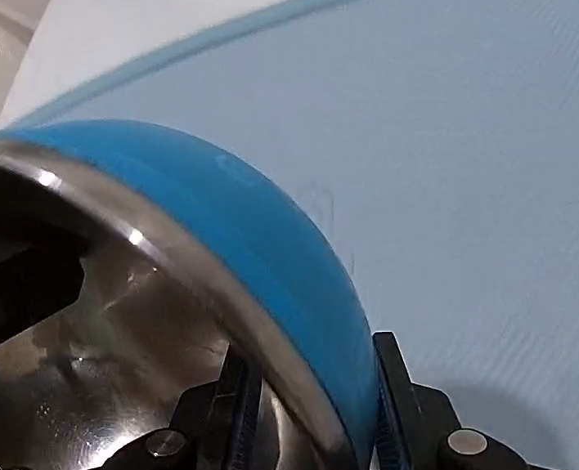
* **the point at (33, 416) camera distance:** 140 millimeters
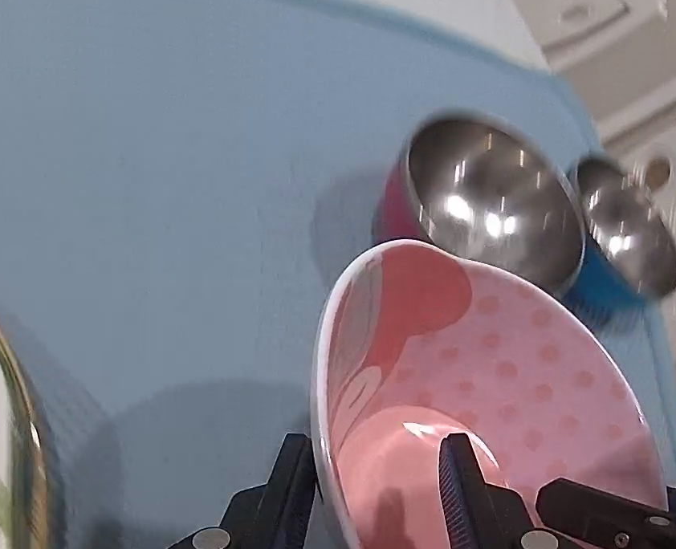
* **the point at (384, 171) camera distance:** 310 millimeters
